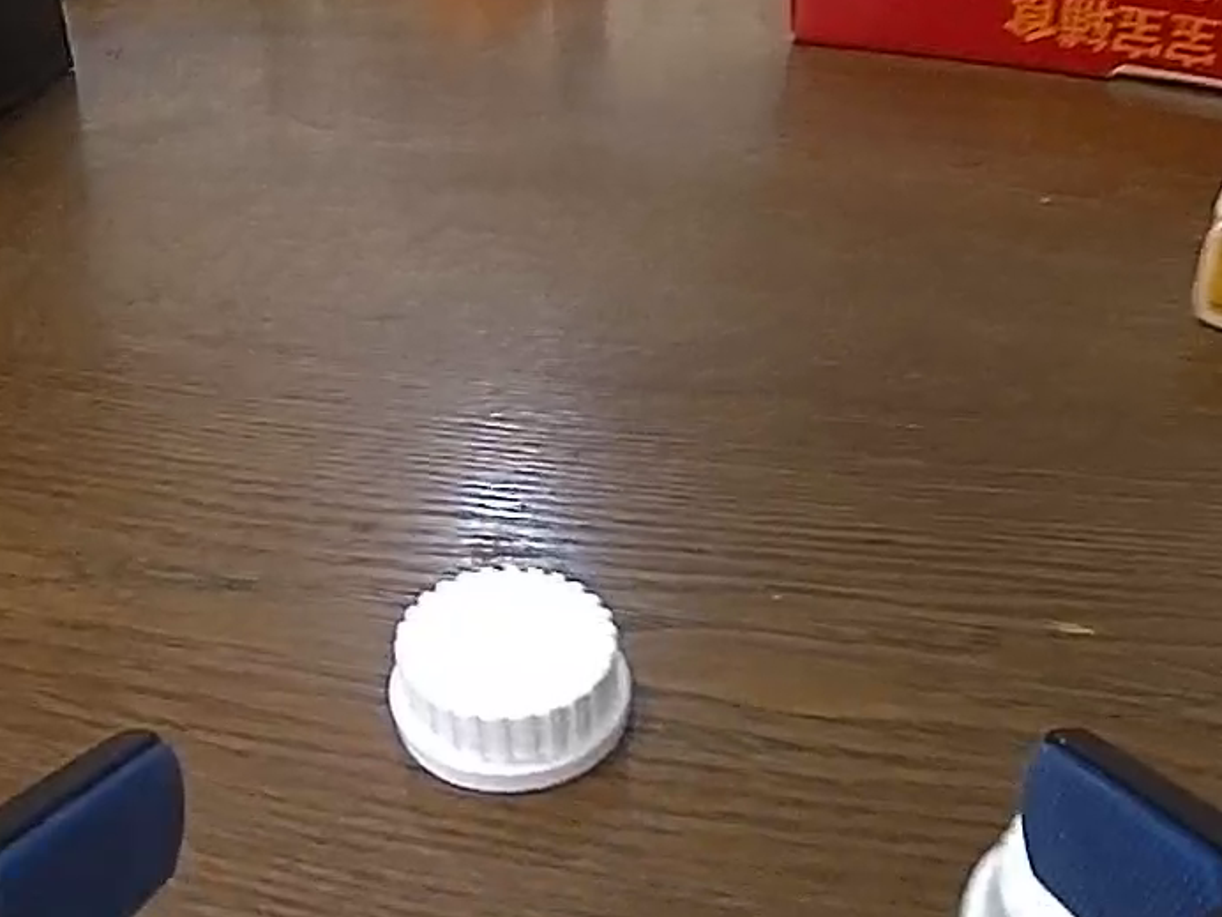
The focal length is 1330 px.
The width across the ribbed white cap at <509, 681> works out to 1.6 in.
Comparing the wooden tabletop at <438, 301> and the ribbed white cap at <509, 681>, the smaller distance from the camera belongs to the ribbed white cap.
